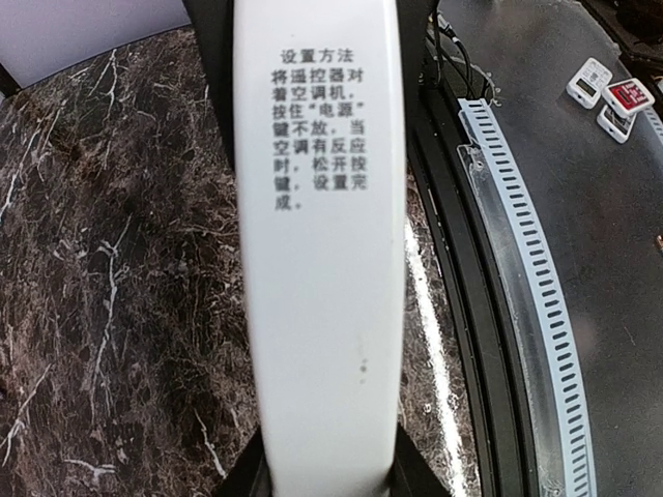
The camera depth at the point at (134,114) is 16.2 in.
In the real scene, the point at (41,430) and the point at (609,185) are separated by 28.9 in, point to point.
In camera coordinates, the point at (476,332) has a depth of 11.8 in.
The point at (134,114) lies at a distance from the point at (476,332) of about 19.1 in.
Measured from the camera, the point at (115,116) is 16.3 in away.
From the camera, the point at (609,185) is more distant than the point at (41,430) by 2.8 in.
